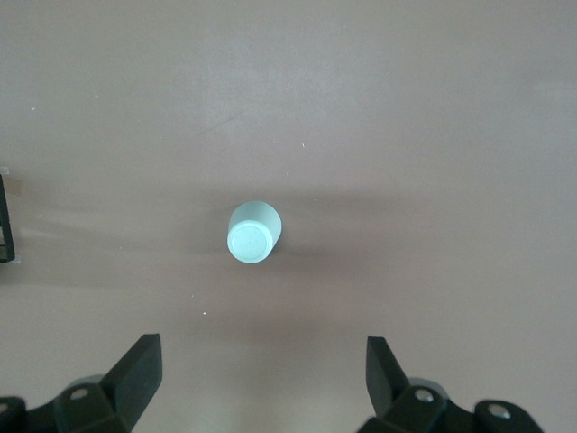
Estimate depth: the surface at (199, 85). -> 468 millimeters.
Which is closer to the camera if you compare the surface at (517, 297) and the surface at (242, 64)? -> The surface at (242, 64).
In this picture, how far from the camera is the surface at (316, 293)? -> 542 millimeters.
